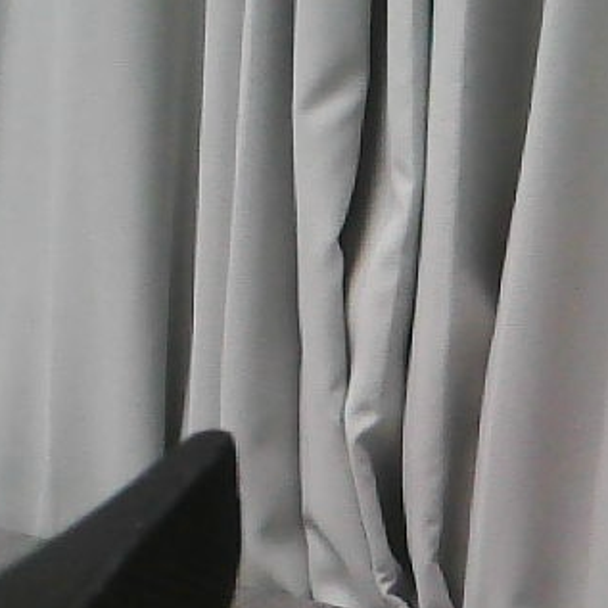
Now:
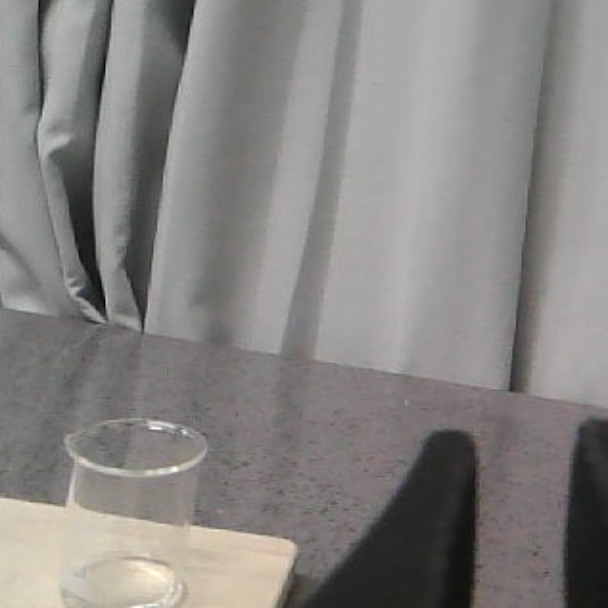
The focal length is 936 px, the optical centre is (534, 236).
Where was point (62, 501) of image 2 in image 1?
out of view
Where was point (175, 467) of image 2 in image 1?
out of view
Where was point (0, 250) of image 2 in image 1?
[311, 532]
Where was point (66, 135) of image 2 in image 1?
[373, 414]
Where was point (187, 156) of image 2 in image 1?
[501, 433]
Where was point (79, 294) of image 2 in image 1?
[391, 591]
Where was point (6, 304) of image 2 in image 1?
[317, 595]
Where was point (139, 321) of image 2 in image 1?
out of view
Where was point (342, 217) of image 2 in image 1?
out of view
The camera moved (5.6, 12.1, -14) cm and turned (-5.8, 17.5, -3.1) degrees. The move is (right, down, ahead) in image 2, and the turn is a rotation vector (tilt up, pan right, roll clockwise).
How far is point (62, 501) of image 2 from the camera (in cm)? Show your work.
Same point in image 1: out of view, so can't triangulate
Depth ≈ 46.4 cm
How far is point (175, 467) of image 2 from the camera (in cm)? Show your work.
Same point in image 1: out of view, so can't triangulate
Depth ≈ 34.8 cm
